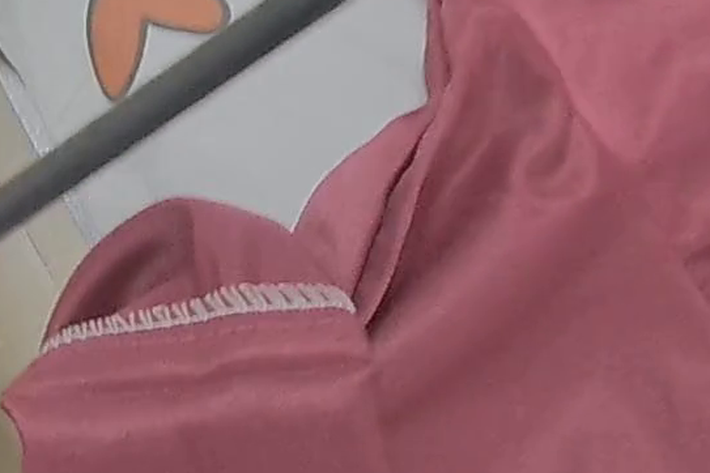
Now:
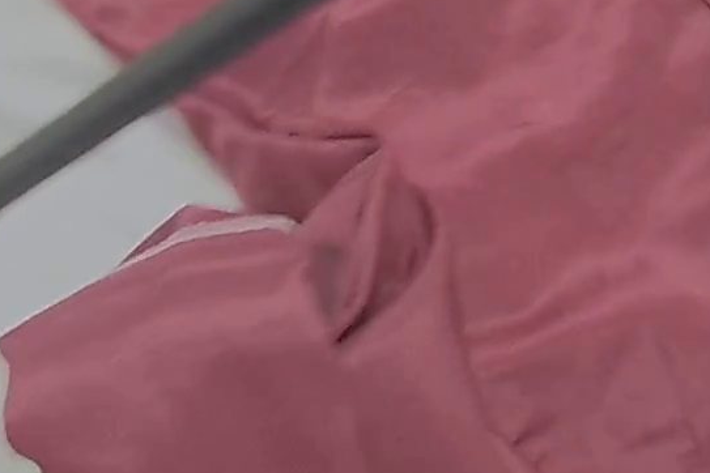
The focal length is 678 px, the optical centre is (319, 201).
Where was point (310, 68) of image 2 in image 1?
out of view
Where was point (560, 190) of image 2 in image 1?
out of view
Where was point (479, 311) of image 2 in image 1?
out of view
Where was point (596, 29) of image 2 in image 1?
out of view
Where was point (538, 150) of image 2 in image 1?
out of view
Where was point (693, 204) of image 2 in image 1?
out of view
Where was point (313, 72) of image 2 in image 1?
out of view
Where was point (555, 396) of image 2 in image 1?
out of view
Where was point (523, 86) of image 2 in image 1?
out of view
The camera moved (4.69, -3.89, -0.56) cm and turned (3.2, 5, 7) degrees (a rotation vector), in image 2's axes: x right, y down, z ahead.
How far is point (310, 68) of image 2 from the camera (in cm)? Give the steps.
Same point in image 1: out of view, so can't triangulate
Estimated depth ~ 19.6 cm
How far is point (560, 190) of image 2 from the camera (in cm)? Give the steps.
Same point in image 1: out of view, so can't triangulate
Estimated depth ~ 20.5 cm
